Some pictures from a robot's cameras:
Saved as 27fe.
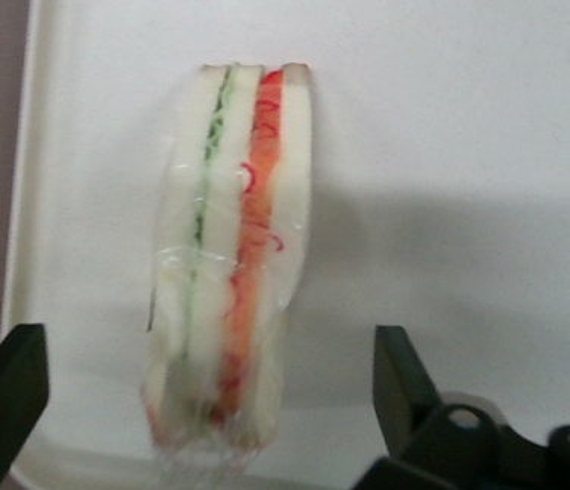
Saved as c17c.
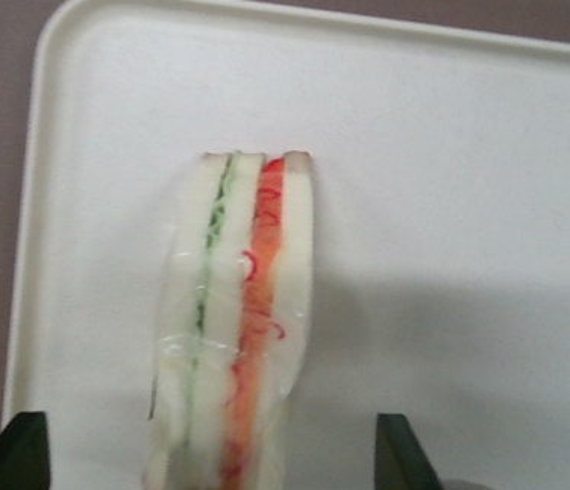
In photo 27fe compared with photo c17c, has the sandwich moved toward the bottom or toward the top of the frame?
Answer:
toward the top
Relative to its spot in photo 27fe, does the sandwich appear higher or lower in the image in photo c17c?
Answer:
lower
